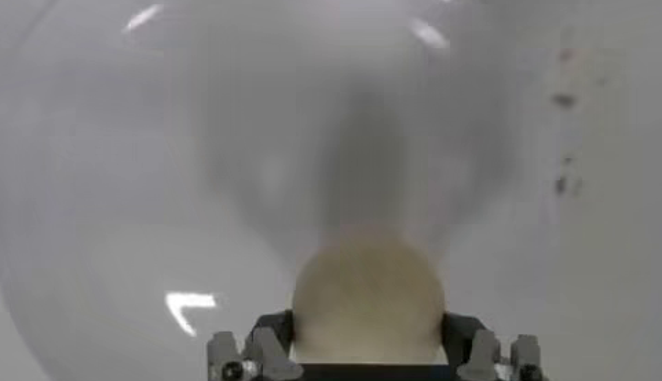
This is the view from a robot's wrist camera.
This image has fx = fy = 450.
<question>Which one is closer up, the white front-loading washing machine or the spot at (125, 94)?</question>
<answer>white front-loading washing machine not visible</answer>
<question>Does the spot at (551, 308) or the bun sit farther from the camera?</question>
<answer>spot at (551, 308)</answer>
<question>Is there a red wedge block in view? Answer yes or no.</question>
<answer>no</answer>
